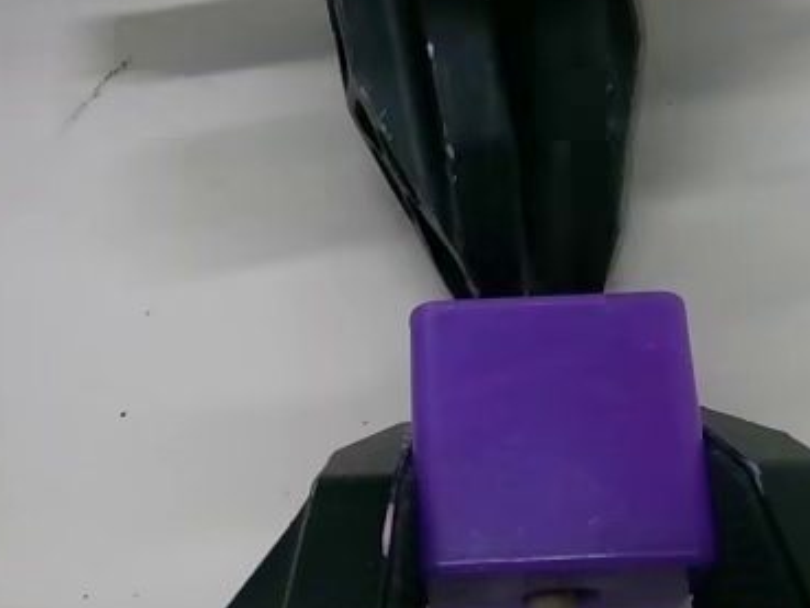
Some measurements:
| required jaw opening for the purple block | 2.7 centimetres |
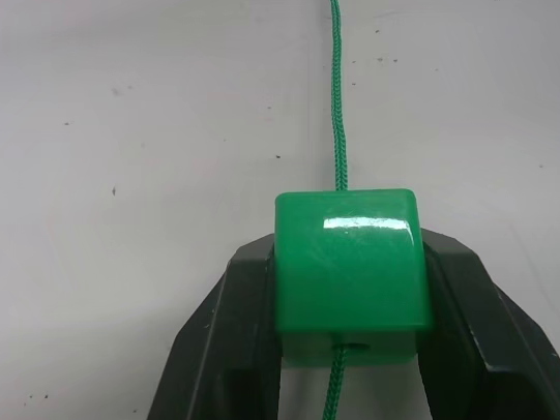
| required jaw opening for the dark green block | 2.7 centimetres |
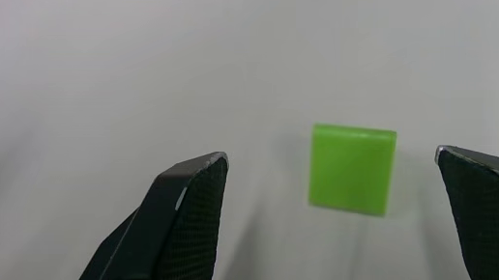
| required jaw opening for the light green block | 2.8 centimetres |
